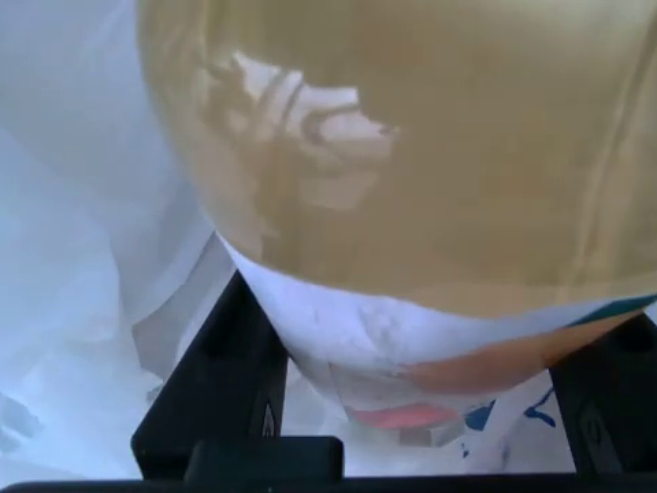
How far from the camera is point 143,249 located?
163 mm

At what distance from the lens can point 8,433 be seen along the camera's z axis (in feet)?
0.530

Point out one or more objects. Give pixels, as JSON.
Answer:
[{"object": "label", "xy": [383, 329]}]

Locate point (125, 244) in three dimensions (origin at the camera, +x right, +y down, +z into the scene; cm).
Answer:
(-7.1, -0.1, 16.3)

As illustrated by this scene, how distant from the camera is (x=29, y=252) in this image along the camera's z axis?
165 mm

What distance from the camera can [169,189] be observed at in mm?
172

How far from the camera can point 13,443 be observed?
0.160m

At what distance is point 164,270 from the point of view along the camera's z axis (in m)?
0.161

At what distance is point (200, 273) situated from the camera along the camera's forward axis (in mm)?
160

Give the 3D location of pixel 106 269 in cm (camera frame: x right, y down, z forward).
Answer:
(-7.6, 0.8, 16.1)

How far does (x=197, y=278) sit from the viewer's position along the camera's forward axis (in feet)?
0.526
